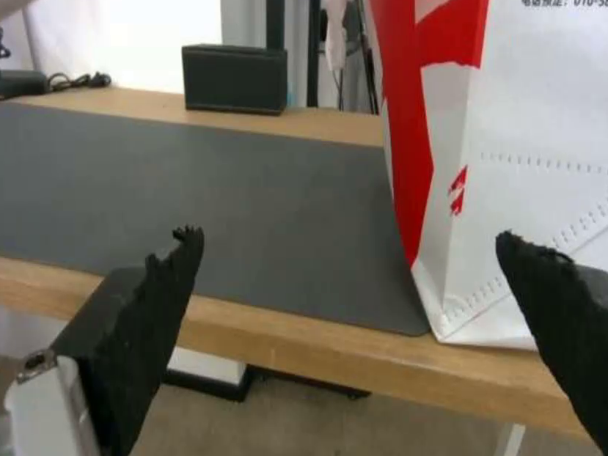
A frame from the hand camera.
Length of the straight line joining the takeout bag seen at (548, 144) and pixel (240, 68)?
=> Approximately 65.6 centimeters
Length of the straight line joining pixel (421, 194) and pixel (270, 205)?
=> Approximately 21.6 centimeters
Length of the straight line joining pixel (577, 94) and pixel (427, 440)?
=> Approximately 118.7 centimeters
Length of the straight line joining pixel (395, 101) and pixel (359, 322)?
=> Approximately 11.9 centimeters
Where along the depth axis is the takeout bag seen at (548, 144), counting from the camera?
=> Approximately 19.3 centimeters
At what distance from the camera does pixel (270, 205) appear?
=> Approximately 41.5 centimeters
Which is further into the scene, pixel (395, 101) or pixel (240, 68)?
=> Pixel (240, 68)
